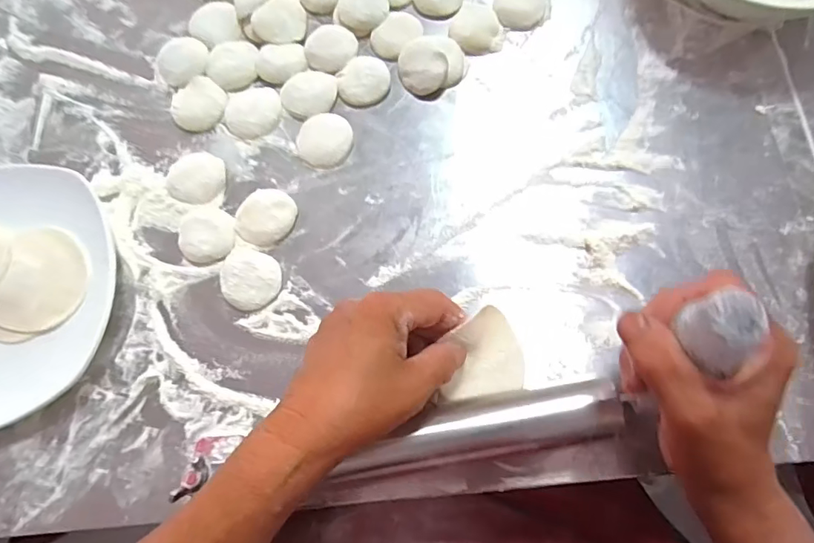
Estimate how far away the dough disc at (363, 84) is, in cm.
36.8
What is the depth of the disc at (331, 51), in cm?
37.8
